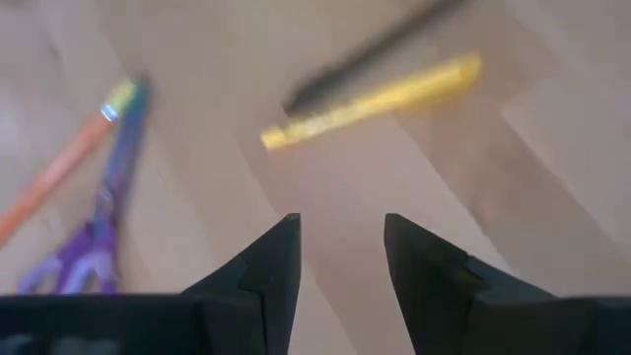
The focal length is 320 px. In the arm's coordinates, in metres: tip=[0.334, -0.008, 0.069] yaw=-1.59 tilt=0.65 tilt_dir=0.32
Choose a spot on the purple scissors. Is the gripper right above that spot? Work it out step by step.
Purple scissors: pixel (84, 259)
Spot straight below the gripper: (367, 241)
Offset right in the image ≈ -0.183 m
Offset up in the image ≈ -0.012 m
Image right, in the arm's axes = (cos(yaw), sin(yaw)) = (cos(-1.59), sin(-1.59)) = (-0.019, -1.000)
Image up, in the arm's axes = (-sin(yaw), cos(yaw)) = (1.000, -0.019)
Move = offset right * image right + offset up * image up = -0.183 * (-0.019, -1.000) + (-0.012) * (1.000, -0.019) = (-0.009, 0.183) m
Target = tip + move = (0.334, -0.008) + (-0.009, 0.183) = (0.325, 0.175) m
Length of the move = sqrt((-0.009)^2 + 0.183^2) = 0.183 m
Lined up (within 0.02 m)? 0.183 >= 0.02, so no
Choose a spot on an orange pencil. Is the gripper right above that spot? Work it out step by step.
Orange pencil: pixel (93, 133)
Spot straight below the gripper: (367, 241)
Offset right in the image ≈ -0.203 m
Offset up in the image ≈ 0.081 m
Image right, in the arm's axes = (cos(yaw), sin(yaw)) = (cos(-1.59), sin(-1.59)) = (-0.019, -1.000)
Image up, in the arm's axes = (-sin(yaw), cos(yaw)) = (1.000, -0.019)
Move = offset right * image right + offset up * image up = -0.203 * (-0.019, -1.000) + 0.081 * (1.000, -0.019) = (0.085, 0.201) m
Target = tip + move = (0.334, -0.008) + (0.085, 0.201) = (0.419, 0.193) m
Length of the move = sqrt(0.085^2 + 0.201^2) = 0.218 m
Lined up (within 0.02 m)? 0.218 >= 0.02, so no
